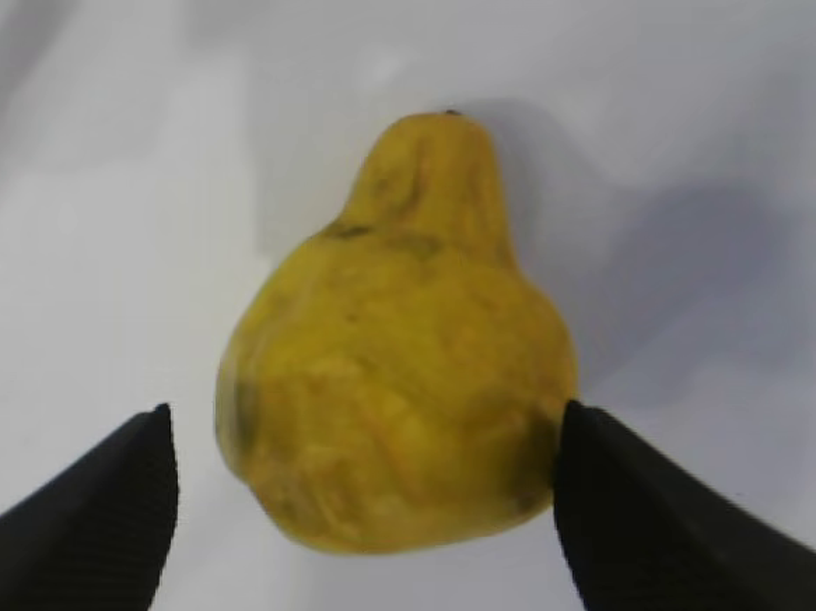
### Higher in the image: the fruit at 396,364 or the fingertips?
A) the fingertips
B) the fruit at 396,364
B) the fruit at 396,364

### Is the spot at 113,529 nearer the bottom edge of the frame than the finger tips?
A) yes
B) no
A) yes

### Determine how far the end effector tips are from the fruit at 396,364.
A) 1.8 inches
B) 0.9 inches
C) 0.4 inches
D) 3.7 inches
B) 0.9 inches

